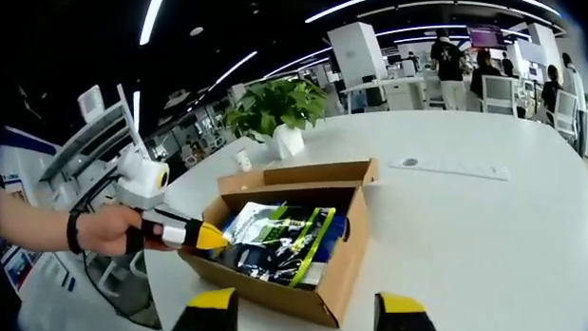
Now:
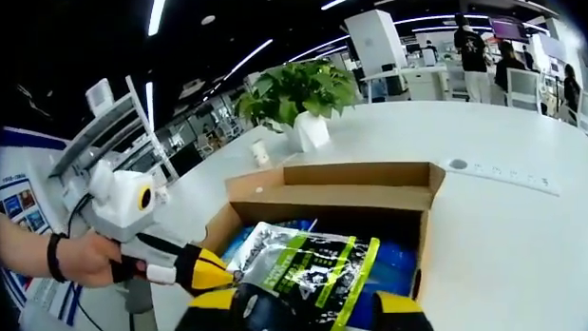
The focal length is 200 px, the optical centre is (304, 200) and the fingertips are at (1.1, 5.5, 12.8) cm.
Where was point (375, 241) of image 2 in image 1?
[333, 209]
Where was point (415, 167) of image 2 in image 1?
[367, 164]
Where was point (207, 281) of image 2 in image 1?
[209, 242]
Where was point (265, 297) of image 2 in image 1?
[255, 249]
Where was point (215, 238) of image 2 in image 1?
[209, 221]
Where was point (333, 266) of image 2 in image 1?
[304, 226]
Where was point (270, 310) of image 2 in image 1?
[259, 256]
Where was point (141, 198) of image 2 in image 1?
[161, 178]
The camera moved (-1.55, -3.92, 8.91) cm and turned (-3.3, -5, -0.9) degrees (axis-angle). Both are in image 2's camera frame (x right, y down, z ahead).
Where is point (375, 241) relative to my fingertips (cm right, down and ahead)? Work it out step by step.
Match in image 1: (333, 209)
Lens distortion: small
Without the rotation = (333, 209) rotated by (3.3, 5, 0.9) degrees = (351, 198)
Disparity in y = 198 - 241 = -43 px
Pixels from centre = 198 - 200 = -2 px
Depth = (focal length × move down - pixels from centre × move ahead) / disparity = (200 × (-3.92) - (-2) × 8.91) / (-43) = (-784 - (-17.82)) / (-43) = -766.18 / (-43) = 17.8 cm
Right of the camera ≈ 6.7 cm
Down from the camera ≈ 3.9 cm
From the fingertips = (right, down, depth) - fingertips = (6.7, 3.9, 17.8) - (1.1, 5.5, 12.8) = (5.6, -1.6, 5.0) cm
Is that point where the fingertips would close? no
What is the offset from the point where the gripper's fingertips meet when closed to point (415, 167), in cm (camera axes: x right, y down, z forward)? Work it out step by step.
Match in image 1: (367, 164)
Lens distortion: too large to triangulate
Depth ≈ 27.9 cm
Right of the camera ≈ 17.5 cm
Down from the camera ≈ -5.1 cm
From the fingertips = (right, down, depth) - fingertips = (17.5, -5.1, 27.9) - (1.1, 5.5, 12.8) = (16.4, -10.6, 15.1) cm
Is that point where the fingertips would close? no
